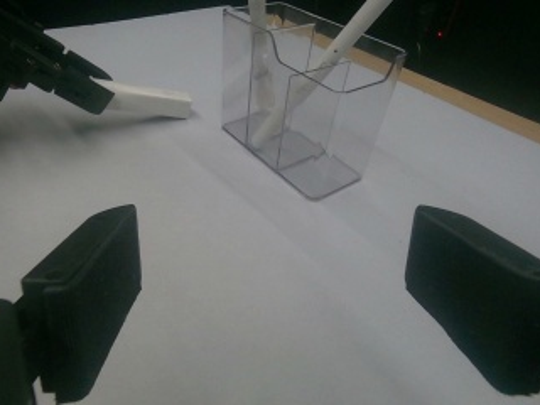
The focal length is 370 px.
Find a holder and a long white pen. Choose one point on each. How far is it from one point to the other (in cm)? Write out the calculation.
Holder: at (307, 134), depth ≈ 24.5 cm
Long white pen: at (358, 27), depth ≈ 24.4 cm
Offset across the image ≈ 7.9 cm
Depth offset = 24.5 - 24.4 = 0.1 cm
Total distance = √(offset across the image² + depth offset²) = √(7.9² + 0.1²) = 7.9 cm
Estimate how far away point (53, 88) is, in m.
0.274
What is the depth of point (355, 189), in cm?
28.6
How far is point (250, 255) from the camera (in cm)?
22.9
